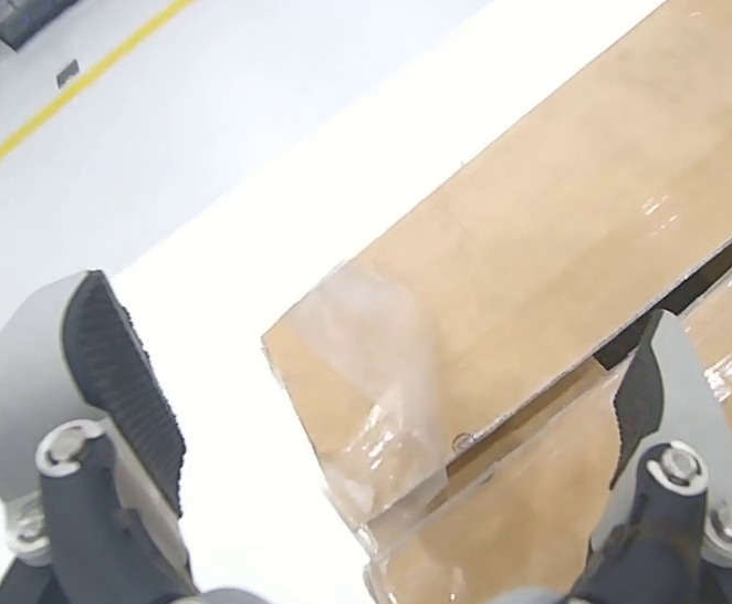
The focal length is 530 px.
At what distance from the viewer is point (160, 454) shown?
100mm

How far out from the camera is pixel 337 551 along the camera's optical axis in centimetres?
39.2

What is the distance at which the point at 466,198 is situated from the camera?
263 millimetres

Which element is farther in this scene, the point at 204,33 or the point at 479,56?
the point at 204,33

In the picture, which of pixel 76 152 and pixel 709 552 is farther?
pixel 76 152

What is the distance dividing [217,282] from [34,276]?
1.482m

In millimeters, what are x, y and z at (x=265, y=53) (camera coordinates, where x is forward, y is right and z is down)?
(1658, -319, -791)

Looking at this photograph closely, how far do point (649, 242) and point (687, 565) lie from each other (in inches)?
6.56

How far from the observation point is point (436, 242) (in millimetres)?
262

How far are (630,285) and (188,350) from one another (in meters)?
0.427

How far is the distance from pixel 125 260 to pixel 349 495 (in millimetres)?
1503

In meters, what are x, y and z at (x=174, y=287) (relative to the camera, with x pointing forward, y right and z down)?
(0.564, -0.203, -0.016)

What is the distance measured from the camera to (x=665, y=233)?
0.680 feet

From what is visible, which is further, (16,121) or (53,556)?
(16,121)

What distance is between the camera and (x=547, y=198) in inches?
9.44

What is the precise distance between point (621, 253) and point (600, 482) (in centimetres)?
9.2

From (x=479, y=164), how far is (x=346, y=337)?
0.111 m

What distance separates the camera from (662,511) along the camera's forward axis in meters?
0.077

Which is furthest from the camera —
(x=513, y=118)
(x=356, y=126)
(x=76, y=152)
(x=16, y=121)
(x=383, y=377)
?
(x=16, y=121)

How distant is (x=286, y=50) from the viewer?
63.78 inches

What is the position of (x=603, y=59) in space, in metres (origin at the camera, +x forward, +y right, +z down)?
(0.257, 0.121, -0.124)

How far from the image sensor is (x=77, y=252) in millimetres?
1654

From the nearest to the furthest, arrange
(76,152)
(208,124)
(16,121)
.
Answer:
(208,124), (76,152), (16,121)
